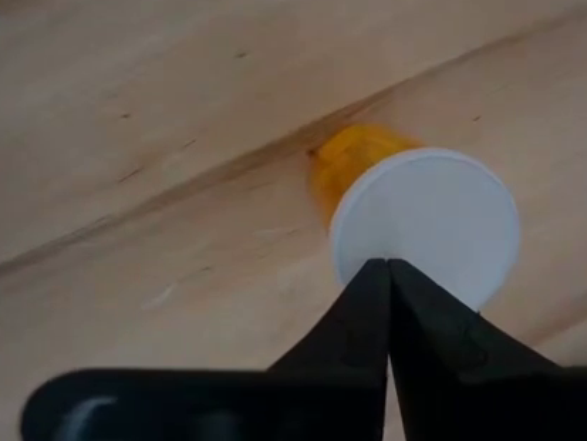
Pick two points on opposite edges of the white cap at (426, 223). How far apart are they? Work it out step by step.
Actual size ≈ 4.5 cm
Edges: (339, 206), (518, 241)
Apparent size = √((518 - 339)² + (241 - 206)²) = 182 px
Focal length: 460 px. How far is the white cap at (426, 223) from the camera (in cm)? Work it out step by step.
Distance = focal length · actual size / apparent size = 460 · 4.5 / 182 = 11.4 cm
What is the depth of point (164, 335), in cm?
16.7
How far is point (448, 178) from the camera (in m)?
0.107
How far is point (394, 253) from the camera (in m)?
0.108
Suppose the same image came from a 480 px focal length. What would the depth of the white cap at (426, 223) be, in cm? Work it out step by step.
Distance = focal length · actual size / apparent size = 480 · 4.5 / 182 = 11.9 cm
